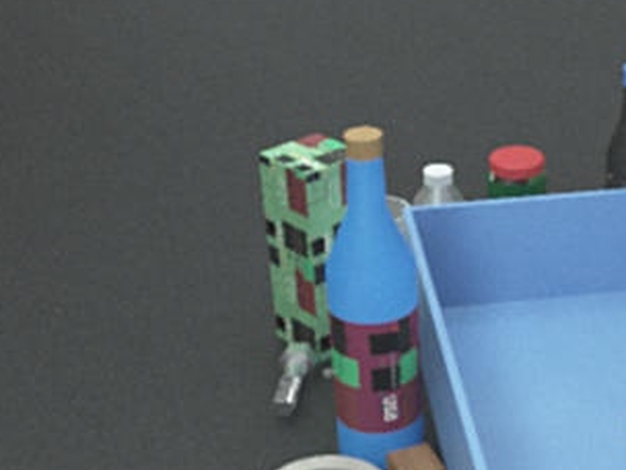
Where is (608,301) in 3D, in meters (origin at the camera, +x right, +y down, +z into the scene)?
(0.313, 0.070, 1.400)

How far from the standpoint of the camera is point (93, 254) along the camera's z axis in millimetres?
1591

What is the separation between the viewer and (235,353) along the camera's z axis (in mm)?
1369

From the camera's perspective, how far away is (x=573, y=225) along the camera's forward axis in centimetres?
138.1

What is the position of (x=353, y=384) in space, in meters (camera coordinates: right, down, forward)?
(0.034, 0.126, 1.137)

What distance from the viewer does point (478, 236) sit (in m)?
1.380

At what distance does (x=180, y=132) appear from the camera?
6.273ft

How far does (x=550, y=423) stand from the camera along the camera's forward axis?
47.57 inches

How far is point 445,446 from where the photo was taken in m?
1.155

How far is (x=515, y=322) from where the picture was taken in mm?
1376
